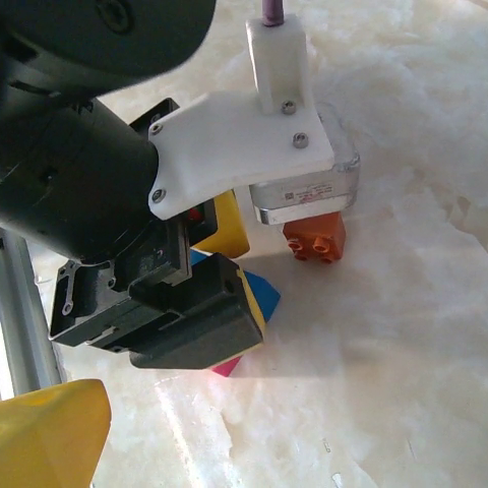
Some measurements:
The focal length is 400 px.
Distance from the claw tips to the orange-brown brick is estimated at 6 in.
